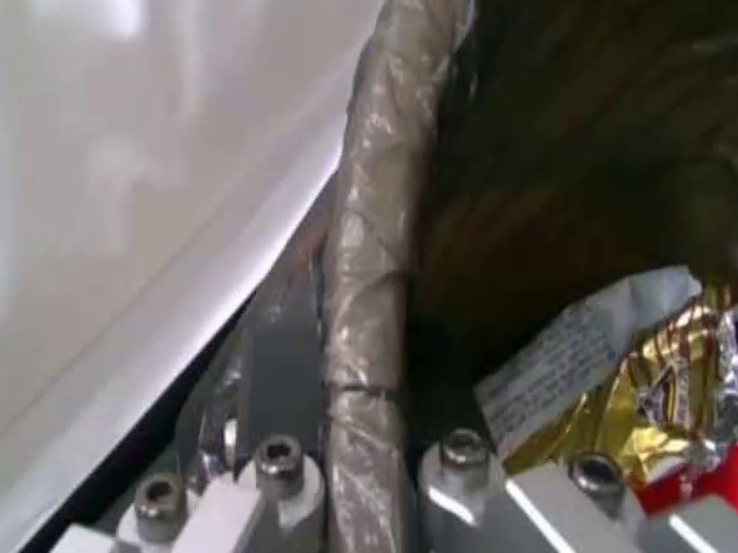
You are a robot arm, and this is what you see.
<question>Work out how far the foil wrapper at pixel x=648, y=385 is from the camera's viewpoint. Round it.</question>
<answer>Approximately 22 centimetres.</answer>
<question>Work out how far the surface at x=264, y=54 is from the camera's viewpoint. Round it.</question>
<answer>Approximately 26 centimetres.</answer>
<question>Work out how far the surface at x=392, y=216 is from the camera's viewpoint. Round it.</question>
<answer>Approximately 11 centimetres.</answer>
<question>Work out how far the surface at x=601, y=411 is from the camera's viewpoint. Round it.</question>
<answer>Approximately 22 centimetres.</answer>
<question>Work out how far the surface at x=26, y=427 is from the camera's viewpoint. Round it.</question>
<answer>Approximately 23 centimetres.</answer>
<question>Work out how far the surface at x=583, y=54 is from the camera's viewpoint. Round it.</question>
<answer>Approximately 18 centimetres.</answer>
